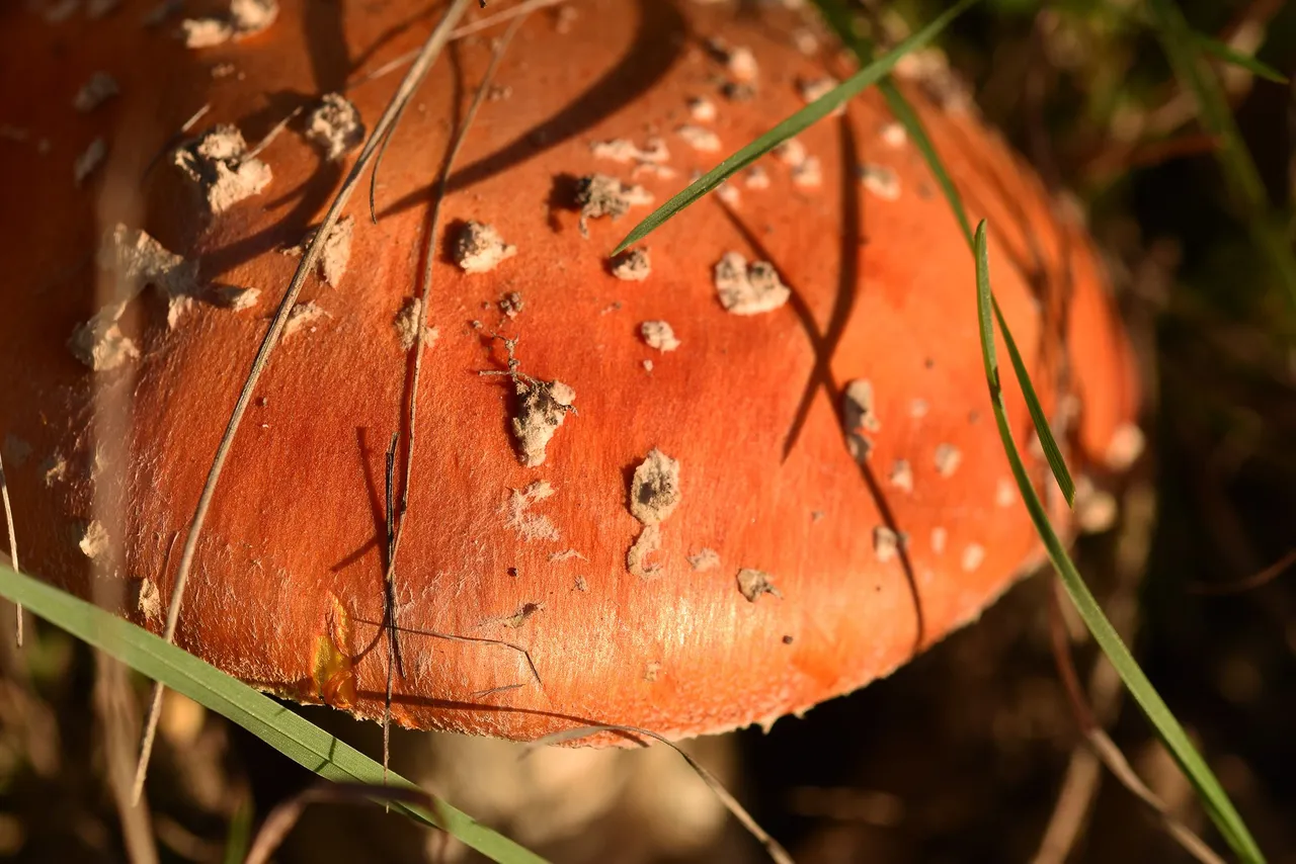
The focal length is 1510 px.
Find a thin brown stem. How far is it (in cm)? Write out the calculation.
Position in the image: (419, 370)
Edge pixels: (383, 775), (517, 18)
Span in pixels = √((517 - 383)² + (775 - 18)²) = 769 px
Actual span ≈ 7.3 cm
Distance = focal length × actual span / span in pixels = 1510 × 7.3 / 769 = 14.3 cm
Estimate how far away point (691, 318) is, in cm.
14.8
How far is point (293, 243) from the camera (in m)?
0.144
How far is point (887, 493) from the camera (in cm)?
15.1
